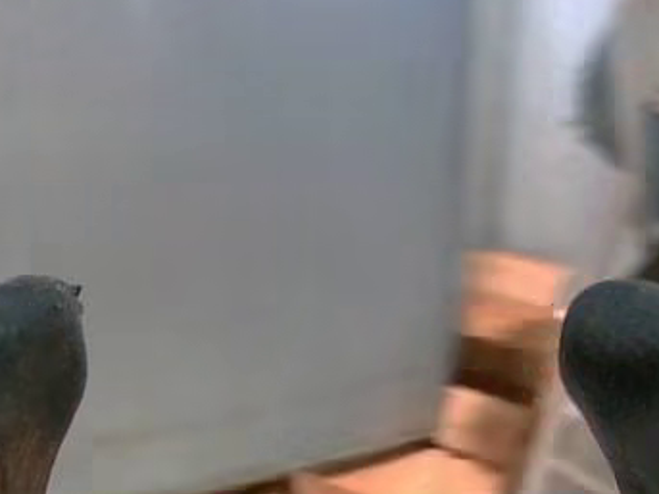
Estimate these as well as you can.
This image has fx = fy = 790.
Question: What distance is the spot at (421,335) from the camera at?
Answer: The spot at (421,335) is at a depth of 79.4 centimeters.

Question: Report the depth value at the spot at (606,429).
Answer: The camera is separated from the spot at (606,429) by 9.6 centimeters.

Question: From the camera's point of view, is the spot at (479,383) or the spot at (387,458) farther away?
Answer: Between the spot at (387,458) and the spot at (479,383), the object deeper in the scene is the spot at (479,383).

